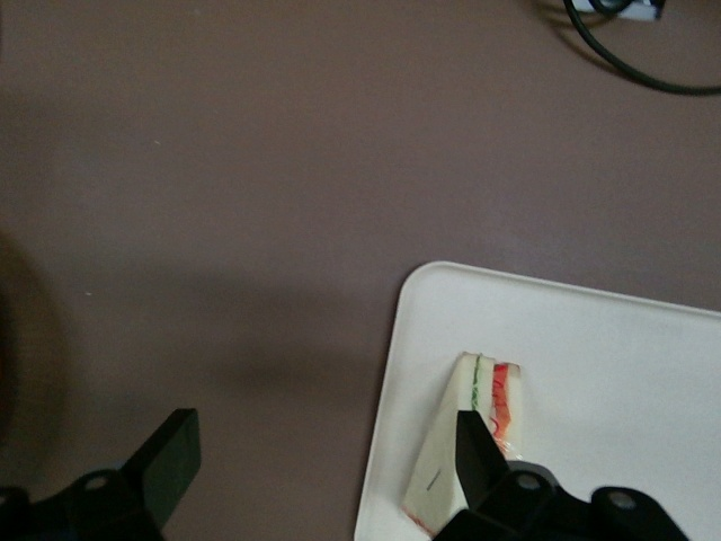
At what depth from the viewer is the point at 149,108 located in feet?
1.20

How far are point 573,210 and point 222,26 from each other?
1.074 ft

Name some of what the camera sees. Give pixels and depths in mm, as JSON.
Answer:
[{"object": "tray", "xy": [608, 349], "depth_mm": 355}]

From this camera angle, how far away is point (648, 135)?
0.35m

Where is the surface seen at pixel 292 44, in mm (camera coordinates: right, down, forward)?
(-59, -192, 360)

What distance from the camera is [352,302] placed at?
36.1 centimetres

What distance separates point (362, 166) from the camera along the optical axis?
14.14 inches

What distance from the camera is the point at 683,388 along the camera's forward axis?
354mm

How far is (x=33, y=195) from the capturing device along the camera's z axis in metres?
0.37

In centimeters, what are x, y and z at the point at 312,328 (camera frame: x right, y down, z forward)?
(-4.2, 4.3, 36.3)

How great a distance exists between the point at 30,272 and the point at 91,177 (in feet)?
0.32

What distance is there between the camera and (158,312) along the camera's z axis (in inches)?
14.43

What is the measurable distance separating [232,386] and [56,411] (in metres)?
0.15

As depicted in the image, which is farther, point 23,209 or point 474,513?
point 23,209

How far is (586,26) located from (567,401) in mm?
306

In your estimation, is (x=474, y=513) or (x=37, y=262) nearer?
(x=474, y=513)

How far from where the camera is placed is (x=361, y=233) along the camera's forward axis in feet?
1.18
